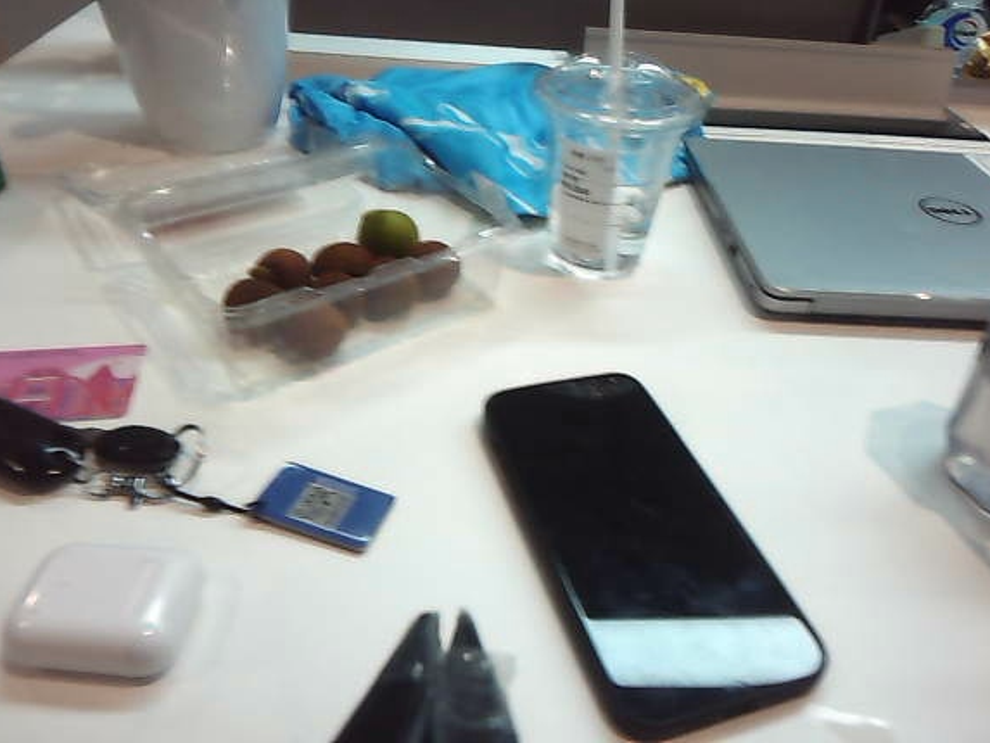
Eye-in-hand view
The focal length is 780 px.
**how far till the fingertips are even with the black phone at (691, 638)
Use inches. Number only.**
4.7

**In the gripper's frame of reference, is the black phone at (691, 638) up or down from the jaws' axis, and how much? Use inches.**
down 5.6

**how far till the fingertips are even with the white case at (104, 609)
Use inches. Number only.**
4.3

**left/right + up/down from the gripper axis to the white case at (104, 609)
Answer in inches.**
left 4.8 / down 4.6

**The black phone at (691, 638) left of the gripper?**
nope

